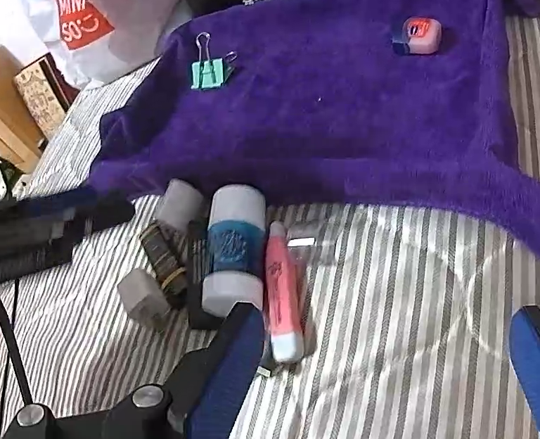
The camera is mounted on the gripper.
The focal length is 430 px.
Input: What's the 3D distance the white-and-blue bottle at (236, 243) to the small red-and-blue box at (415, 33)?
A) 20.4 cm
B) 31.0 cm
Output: A
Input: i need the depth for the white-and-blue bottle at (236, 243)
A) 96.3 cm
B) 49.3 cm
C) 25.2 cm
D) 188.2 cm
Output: C
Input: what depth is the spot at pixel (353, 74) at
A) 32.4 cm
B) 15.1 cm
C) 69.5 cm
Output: A
